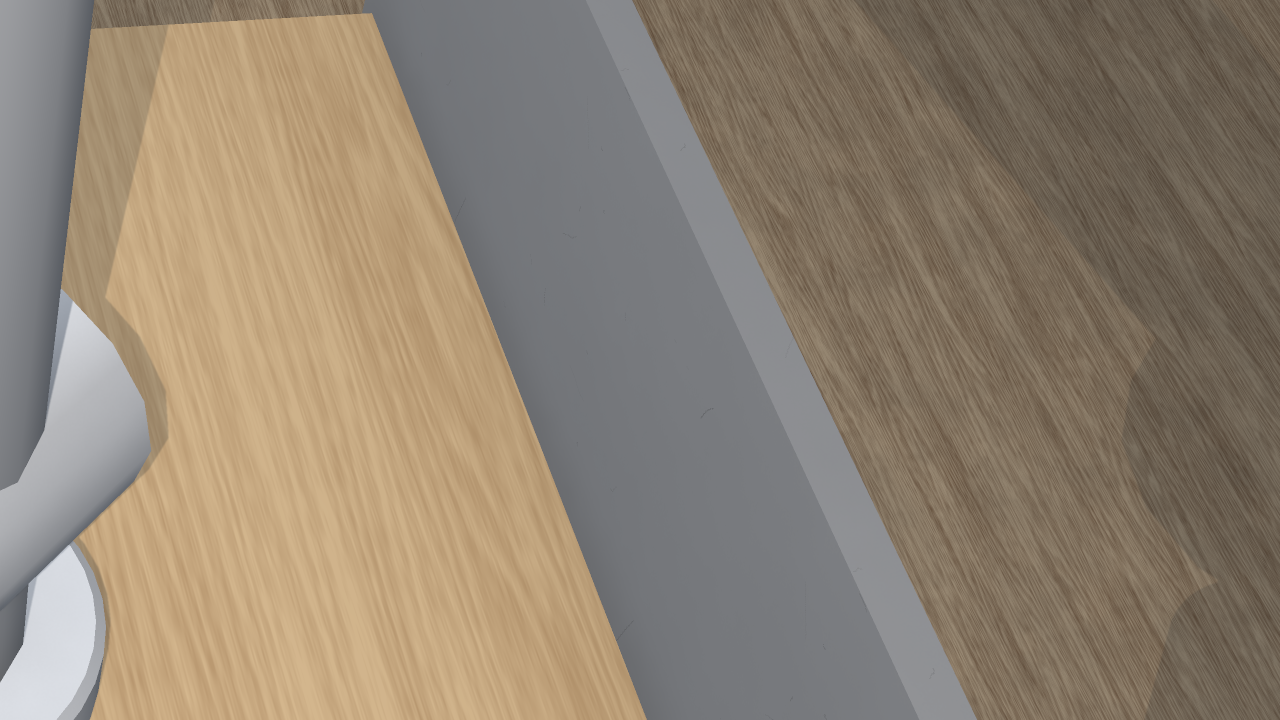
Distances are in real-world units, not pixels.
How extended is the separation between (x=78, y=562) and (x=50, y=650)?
1.60 inches

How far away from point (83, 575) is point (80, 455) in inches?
5.02

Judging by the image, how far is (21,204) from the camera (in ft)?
1.999

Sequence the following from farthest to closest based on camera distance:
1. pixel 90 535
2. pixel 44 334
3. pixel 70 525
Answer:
1. pixel 90 535
2. pixel 70 525
3. pixel 44 334

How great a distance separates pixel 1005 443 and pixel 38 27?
1474 millimetres

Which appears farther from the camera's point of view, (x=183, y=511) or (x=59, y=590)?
(x=183, y=511)

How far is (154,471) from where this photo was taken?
3.073ft

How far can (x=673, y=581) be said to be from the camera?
0.882 m

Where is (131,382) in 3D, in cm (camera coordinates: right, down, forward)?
(-17.4, 0.8, 76.0)

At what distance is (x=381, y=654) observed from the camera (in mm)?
910

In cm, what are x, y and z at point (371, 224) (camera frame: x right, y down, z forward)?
(-12.8, -6.4, 105.4)

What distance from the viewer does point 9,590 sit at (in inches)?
29.09

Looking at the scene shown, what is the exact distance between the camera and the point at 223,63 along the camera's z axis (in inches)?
43.10

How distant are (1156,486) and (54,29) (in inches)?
60.43

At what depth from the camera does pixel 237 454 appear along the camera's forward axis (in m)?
0.953

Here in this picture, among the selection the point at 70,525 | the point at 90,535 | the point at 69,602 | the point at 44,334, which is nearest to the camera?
the point at 44,334

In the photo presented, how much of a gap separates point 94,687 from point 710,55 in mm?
1420

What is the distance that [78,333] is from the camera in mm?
747

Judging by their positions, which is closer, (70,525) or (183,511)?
(70,525)

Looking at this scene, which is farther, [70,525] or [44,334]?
[70,525]

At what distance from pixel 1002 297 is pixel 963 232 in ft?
0.265

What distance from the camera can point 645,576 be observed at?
2.975 feet

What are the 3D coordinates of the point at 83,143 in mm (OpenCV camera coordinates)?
(-261, -101, 1039)
